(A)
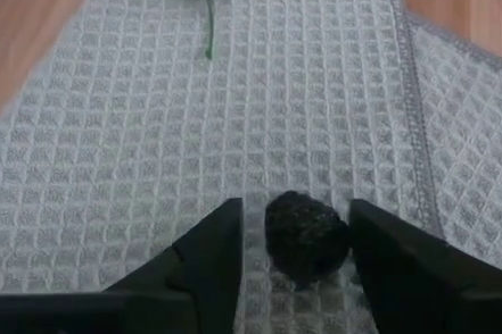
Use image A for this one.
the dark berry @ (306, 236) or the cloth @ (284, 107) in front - the dark berry
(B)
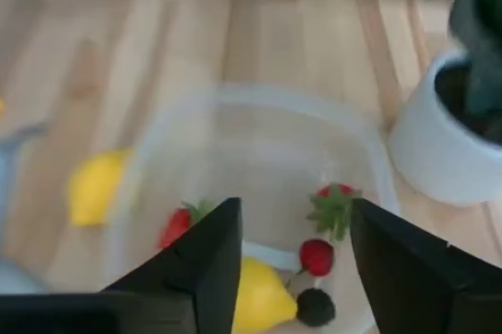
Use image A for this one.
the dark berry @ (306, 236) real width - 26 mm
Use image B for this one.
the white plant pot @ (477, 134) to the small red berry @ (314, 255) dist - 131 mm
